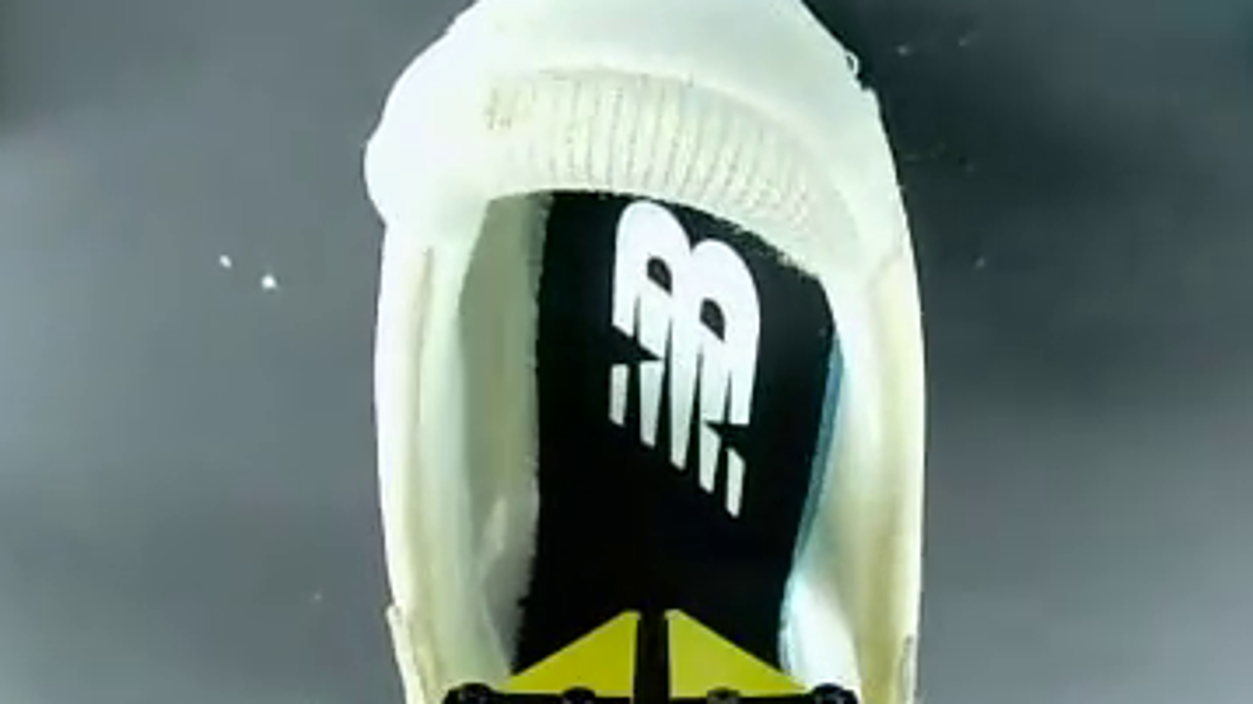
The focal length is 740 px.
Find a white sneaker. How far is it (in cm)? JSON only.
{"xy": [645, 383], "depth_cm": 13.6}
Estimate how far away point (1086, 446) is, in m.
0.18
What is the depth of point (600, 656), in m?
0.09
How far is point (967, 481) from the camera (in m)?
0.19
